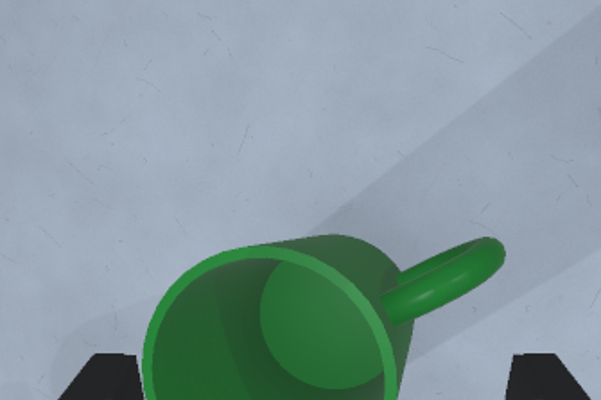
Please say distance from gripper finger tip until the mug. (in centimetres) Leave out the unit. 10.9
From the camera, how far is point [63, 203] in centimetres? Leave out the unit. 25.5
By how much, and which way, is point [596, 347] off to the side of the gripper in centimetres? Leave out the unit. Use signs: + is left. -10.6
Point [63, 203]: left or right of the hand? left
